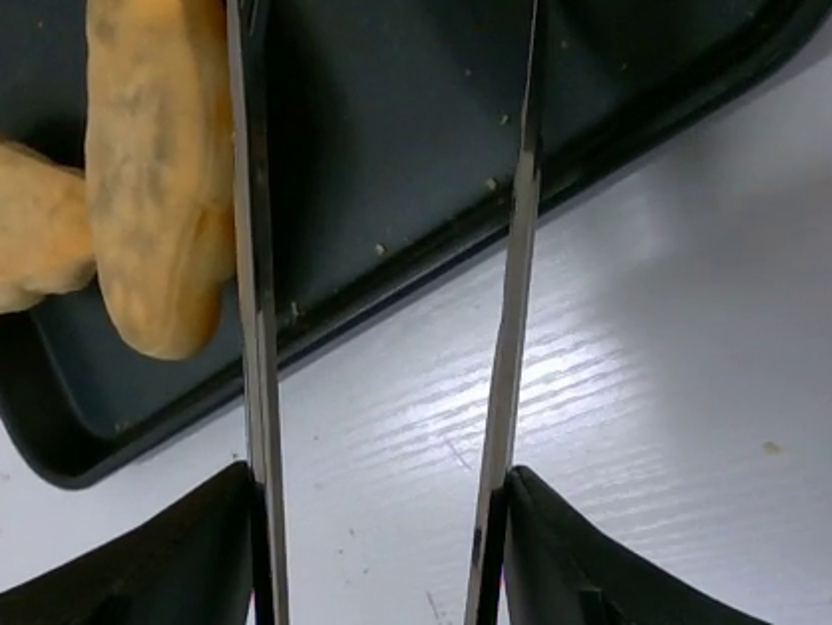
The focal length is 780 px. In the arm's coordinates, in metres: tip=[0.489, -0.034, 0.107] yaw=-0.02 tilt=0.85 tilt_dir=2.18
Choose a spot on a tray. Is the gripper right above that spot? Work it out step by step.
Tray: at (681, 6)
Where the gripper would land: (554, 398)
Error right in the picture ≈ 0.029 m
Error up in the picture ≈ 0.096 m
Picture right, in the arm's axes = (cos(yaw), sin(yaw)) = (cos(-0.02), sin(-0.02)) = (1.000, -0.020)
Picture up, in the arm's axes = (-sin(yaw), cos(yaw)) = (0.020, 1.000)
Move = error right × picture right + error up × picture up = 0.029 × (1.000, -0.020) + 0.096 × (0.020, 1.000) = (0.031, 0.095) m
New position = tip + move = (0.489, -0.034) + (0.031, 0.095) = (0.520, 0.061) m
Length of the move = √(0.031² + 0.095²) = 0.100 m
Lined up (within 0.02 m)? 0.100 ≥ 0.02, so no
